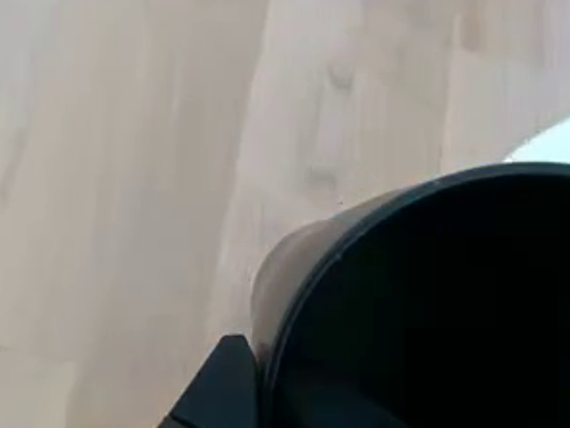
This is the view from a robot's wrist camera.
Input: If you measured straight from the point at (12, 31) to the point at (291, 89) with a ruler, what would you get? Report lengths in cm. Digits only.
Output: 13
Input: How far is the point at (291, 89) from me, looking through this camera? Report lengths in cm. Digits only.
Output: 29
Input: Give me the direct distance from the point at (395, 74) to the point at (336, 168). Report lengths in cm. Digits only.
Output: 6
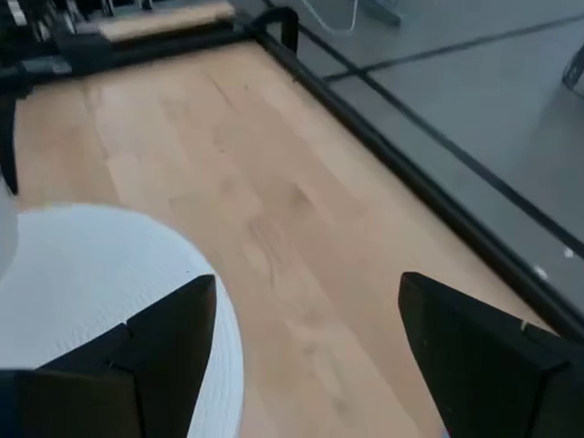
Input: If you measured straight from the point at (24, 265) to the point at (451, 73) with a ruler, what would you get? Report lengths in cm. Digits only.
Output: 248
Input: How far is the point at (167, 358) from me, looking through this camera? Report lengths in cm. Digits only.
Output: 7
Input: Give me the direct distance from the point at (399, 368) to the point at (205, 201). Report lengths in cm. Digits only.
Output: 25
